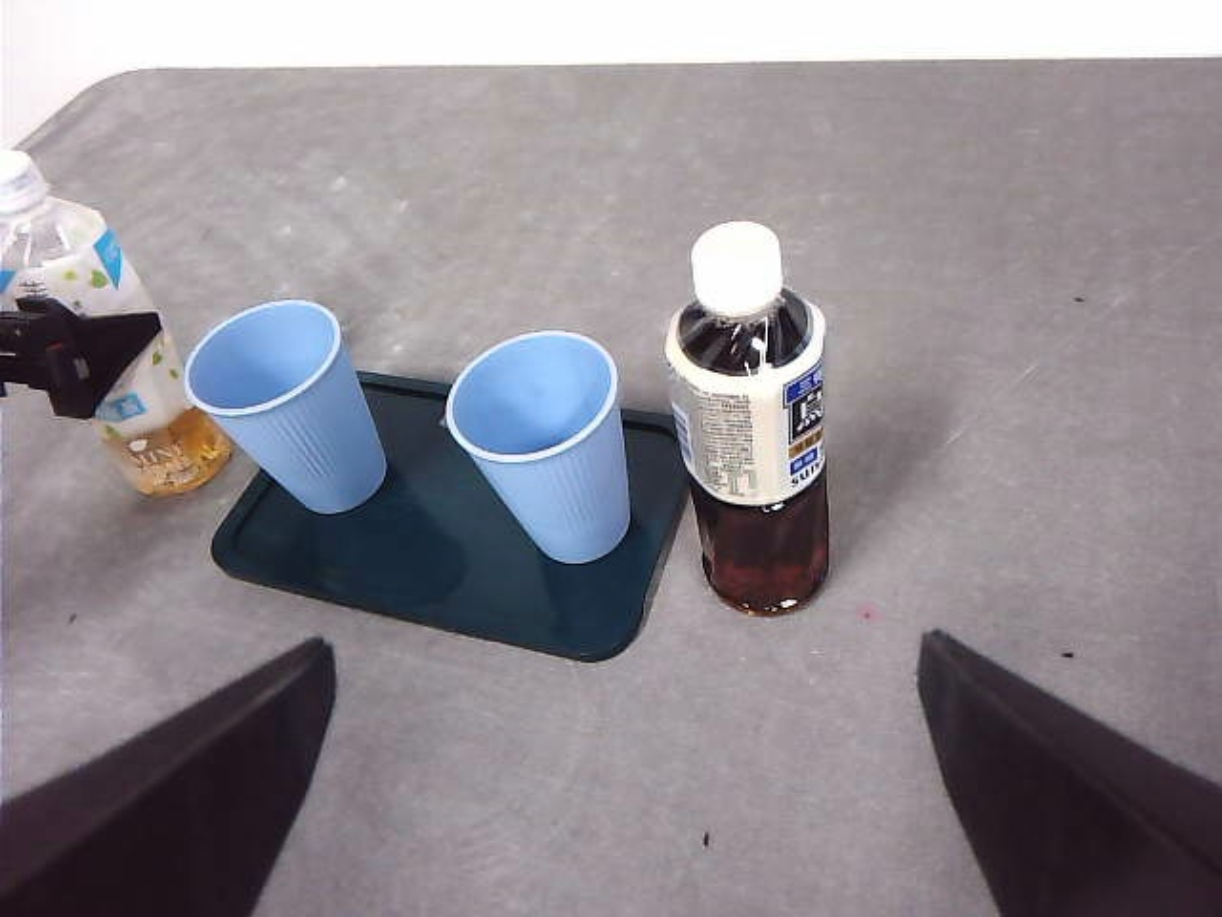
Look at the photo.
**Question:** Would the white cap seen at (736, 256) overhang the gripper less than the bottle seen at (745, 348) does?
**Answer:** Yes

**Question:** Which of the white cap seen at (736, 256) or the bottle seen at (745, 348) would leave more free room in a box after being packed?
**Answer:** The white cap

